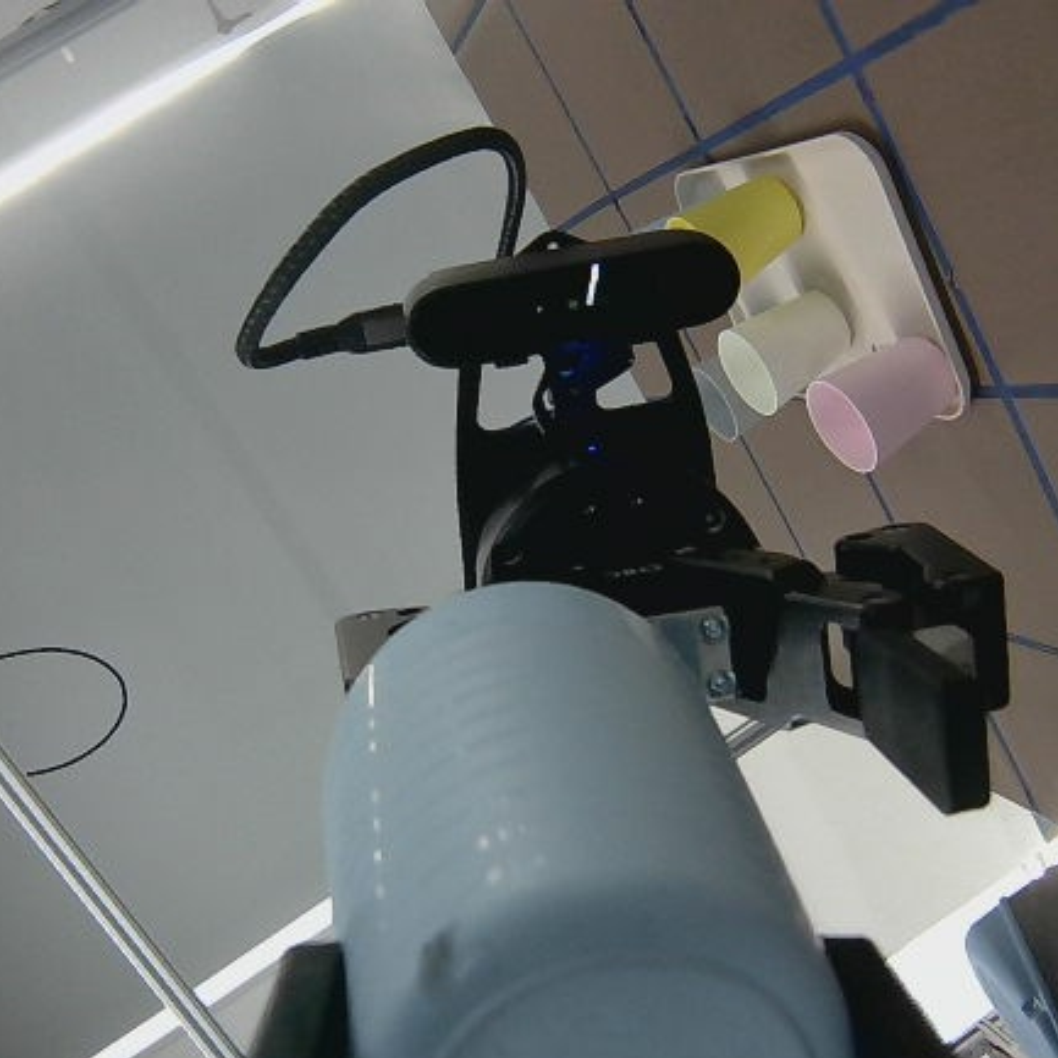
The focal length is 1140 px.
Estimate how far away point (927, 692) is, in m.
0.197
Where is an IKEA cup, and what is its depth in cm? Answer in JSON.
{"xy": [868, 404], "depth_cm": 78.8}
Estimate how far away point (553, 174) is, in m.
1.284
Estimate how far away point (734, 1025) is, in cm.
12.1
